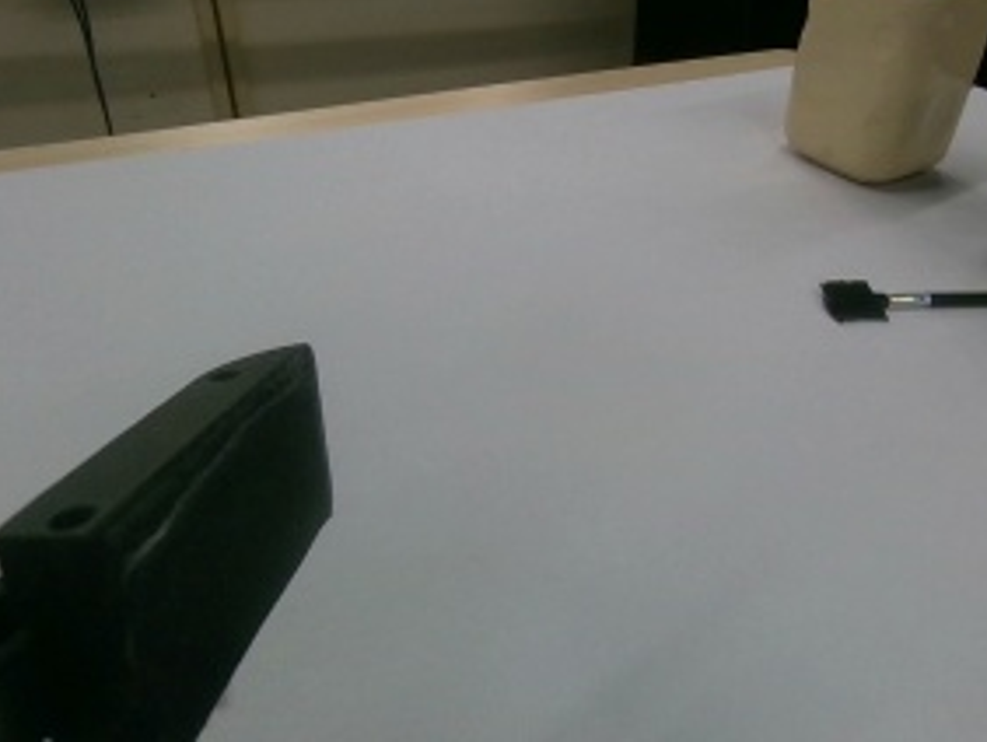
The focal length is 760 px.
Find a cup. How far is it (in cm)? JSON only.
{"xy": [901, 19], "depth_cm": 38.9}
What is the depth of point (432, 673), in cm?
17.6
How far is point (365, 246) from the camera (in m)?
0.336
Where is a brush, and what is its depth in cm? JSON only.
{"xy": [852, 302], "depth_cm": 32.6}
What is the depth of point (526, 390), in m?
0.264
